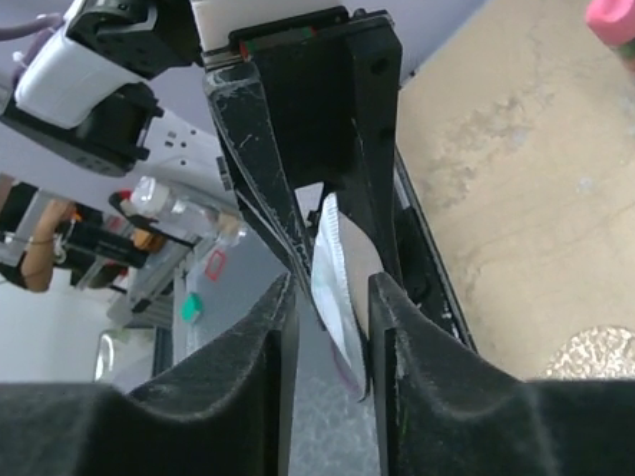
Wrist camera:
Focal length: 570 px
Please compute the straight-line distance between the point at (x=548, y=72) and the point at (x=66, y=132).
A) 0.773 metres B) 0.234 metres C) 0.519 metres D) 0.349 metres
C
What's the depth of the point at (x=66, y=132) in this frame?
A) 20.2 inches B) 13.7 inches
A
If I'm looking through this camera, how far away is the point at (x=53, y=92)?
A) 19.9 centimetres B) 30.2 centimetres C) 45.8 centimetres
C
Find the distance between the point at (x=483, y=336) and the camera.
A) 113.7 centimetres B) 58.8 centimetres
B
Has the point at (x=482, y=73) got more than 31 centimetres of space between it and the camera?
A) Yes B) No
A
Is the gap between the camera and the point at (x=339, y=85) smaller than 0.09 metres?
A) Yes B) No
B
